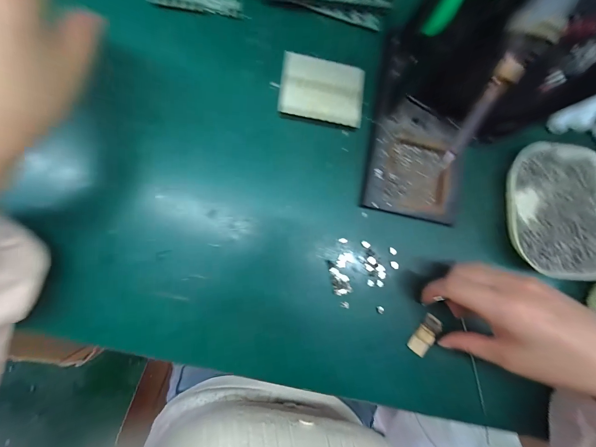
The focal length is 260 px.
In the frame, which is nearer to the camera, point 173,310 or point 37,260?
point 37,260

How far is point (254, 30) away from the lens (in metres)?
0.261

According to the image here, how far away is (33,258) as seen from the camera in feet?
0.598

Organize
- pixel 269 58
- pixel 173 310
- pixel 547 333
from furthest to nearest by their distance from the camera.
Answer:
pixel 269 58 → pixel 173 310 → pixel 547 333

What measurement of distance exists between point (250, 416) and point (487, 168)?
34.9 centimetres

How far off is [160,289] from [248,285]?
0.084m

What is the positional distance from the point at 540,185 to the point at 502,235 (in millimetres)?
75

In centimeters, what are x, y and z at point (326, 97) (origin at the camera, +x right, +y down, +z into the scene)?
(2.9, -12.8, 26.1)

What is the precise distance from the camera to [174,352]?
23.1 centimetres

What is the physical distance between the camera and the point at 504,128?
24.0 cm

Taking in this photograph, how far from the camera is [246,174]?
0.286 metres

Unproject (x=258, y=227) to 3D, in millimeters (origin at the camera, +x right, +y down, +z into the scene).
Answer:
(-44, 4, 285)

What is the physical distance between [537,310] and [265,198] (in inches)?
9.92

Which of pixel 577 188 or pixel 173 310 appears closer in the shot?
pixel 173 310

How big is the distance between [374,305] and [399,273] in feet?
0.135

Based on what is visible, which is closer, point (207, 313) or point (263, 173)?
point (207, 313)

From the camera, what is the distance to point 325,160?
0.886ft

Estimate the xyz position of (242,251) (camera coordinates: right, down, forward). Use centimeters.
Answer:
(-6.1, 3.1, 28.1)

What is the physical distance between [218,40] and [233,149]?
0.106 meters

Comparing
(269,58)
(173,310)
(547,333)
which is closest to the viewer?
(547,333)

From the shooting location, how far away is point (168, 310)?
240 mm

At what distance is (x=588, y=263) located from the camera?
0.918 feet

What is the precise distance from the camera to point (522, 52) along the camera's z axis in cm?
13.6
